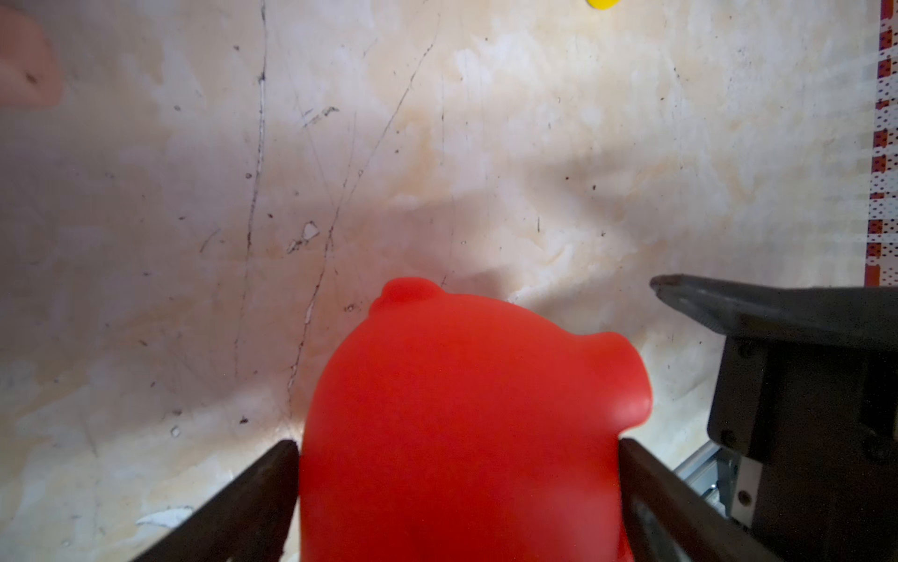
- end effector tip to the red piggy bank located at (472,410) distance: 3 centimeters.
